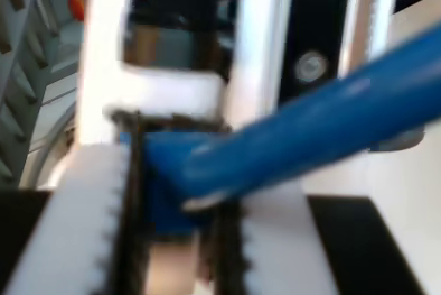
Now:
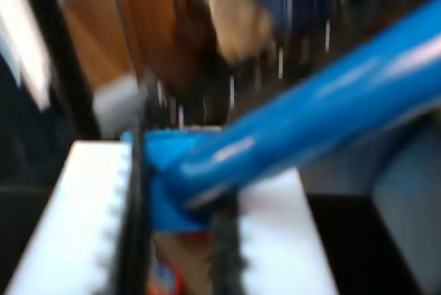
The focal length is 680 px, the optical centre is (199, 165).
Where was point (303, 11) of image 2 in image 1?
out of view
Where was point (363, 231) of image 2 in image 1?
on the gripper
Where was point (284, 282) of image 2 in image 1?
moved
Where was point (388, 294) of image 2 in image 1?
on the gripper
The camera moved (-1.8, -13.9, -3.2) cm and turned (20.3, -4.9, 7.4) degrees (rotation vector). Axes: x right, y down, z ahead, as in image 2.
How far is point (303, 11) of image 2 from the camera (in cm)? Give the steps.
Same point in image 1: out of view, so can't triangulate
Depth ≈ 51.8 cm
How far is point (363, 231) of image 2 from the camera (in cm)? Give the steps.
Same point in image 1: it moves with the camera, so can't triangulate
Depth ≈ 8.8 cm
